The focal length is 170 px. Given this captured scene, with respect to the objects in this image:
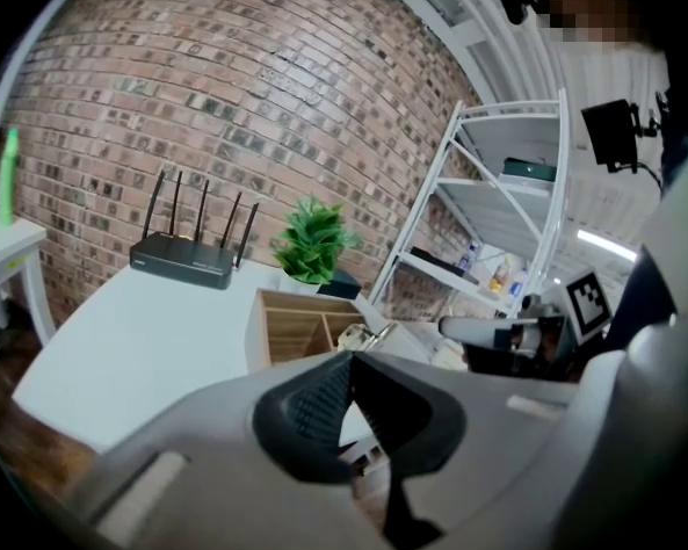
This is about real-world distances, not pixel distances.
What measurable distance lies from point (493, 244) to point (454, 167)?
2.408ft

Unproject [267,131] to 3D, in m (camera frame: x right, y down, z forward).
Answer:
(-0.248, -0.461, 0.436)

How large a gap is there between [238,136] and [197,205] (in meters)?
0.26

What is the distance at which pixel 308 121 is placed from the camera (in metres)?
0.47

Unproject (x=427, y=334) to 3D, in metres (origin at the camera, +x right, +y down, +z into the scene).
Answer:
(0.553, 0.401, 1.072)

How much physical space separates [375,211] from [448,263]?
0.38 meters

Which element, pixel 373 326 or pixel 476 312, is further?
pixel 476 312

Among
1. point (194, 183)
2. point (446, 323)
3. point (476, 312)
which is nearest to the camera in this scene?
point (446, 323)

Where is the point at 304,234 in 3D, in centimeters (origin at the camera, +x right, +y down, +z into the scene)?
(-8.1, -8.3, 34.9)

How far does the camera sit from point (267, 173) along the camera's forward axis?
499 mm

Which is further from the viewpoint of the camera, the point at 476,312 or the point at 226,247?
the point at 476,312

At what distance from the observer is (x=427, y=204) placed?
0.85m

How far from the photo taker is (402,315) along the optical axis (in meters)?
1.14

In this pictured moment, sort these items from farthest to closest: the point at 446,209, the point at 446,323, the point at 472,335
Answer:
the point at 446,209 → the point at 446,323 → the point at 472,335

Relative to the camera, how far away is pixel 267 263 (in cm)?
63.0

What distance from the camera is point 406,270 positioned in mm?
984

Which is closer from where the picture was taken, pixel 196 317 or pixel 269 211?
pixel 196 317

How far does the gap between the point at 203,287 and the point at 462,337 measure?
480 mm

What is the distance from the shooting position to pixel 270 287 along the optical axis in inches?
19.55

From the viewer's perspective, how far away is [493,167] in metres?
0.83

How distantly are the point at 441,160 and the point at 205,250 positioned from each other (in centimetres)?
103.6

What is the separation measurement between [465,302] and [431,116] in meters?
1.71

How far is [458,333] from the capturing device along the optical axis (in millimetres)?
159
